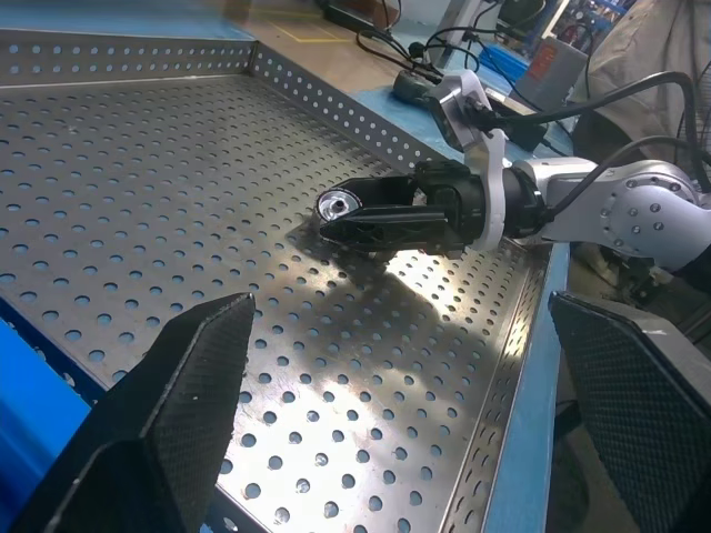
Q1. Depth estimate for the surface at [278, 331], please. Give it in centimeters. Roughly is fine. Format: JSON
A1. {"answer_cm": 24}

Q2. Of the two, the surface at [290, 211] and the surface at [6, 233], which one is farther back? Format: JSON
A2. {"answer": "surface at [290, 211]"}

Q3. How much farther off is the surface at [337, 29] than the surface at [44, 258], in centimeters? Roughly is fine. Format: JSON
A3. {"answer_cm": 67}

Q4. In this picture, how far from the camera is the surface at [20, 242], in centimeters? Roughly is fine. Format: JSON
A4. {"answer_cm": 21}

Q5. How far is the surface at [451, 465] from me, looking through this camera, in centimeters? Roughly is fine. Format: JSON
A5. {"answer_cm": 22}

